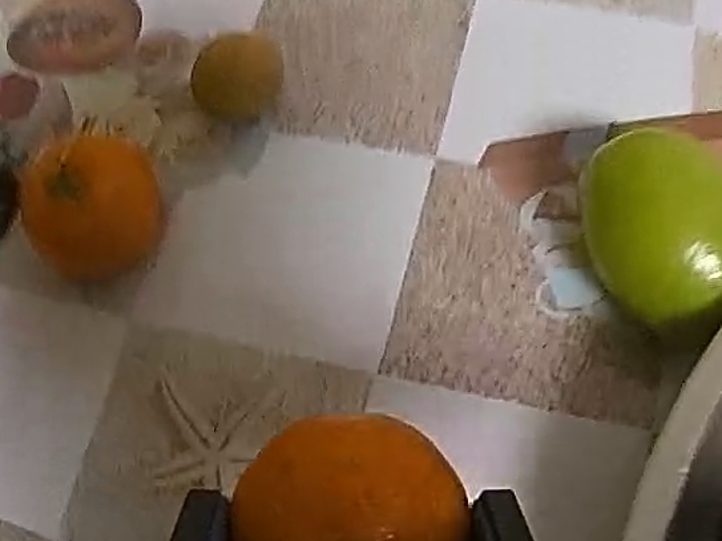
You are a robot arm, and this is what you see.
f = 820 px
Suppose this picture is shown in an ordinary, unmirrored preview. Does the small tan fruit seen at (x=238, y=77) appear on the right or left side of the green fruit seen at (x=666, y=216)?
left

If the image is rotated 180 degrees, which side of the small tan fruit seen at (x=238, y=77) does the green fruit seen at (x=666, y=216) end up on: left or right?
left

